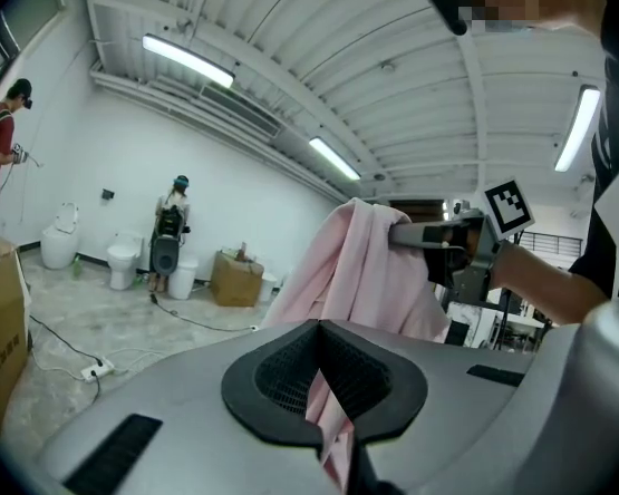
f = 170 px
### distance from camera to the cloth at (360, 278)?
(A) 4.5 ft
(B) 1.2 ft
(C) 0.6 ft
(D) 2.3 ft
C

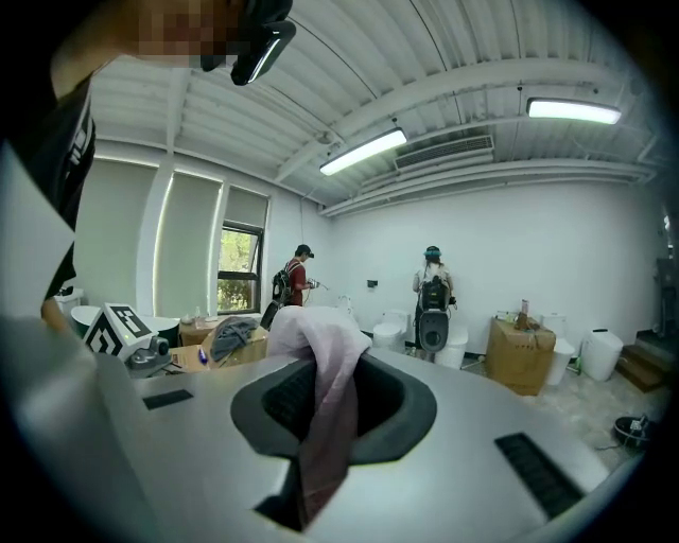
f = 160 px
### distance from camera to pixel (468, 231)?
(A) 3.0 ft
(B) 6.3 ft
B

